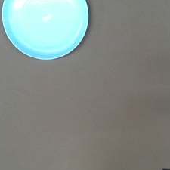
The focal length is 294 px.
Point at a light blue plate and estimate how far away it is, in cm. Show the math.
Location: (46, 15)
Edge pixels: (2, 15), (88, 15)
Span in the image = 88 - 2 = 86 px
Real span ≈ 18.2 cm
Depth = focal length * real span / span in the image = 294 * 18.2 / 86 = 62.2 cm
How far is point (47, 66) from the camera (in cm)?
65.6
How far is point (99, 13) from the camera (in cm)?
63.0
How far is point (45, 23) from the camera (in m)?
0.628
